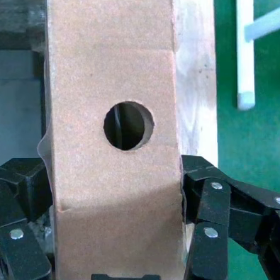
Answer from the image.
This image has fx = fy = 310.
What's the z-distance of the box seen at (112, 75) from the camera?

119 mm

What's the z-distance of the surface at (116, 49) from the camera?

119 mm

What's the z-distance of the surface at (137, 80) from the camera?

122 mm

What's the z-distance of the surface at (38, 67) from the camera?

413 mm

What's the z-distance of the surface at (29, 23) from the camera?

359 mm

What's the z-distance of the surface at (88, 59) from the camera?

116 mm

